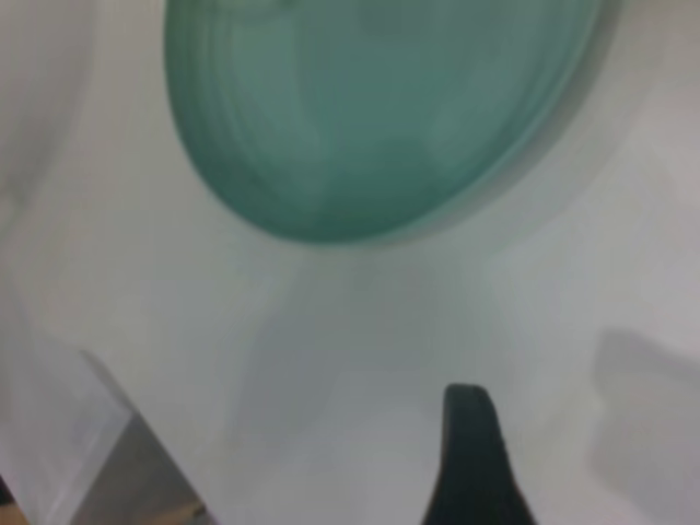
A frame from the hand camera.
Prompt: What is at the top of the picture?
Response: A green plate or shallow dish

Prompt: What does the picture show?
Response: A blurry view of a rounded green dish-like object on a pale surface, with a dark finger-like shape at the bottom edge.

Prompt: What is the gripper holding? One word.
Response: Nothing

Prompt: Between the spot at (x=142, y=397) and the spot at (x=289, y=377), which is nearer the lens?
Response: The spot at (x=289, y=377)

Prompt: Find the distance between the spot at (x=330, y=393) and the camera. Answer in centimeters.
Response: 28.8 cm

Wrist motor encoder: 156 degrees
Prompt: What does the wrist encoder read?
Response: The wrist motor encoder reads 156 degrees.

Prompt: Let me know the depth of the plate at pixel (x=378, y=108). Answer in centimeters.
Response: 28.0 cm

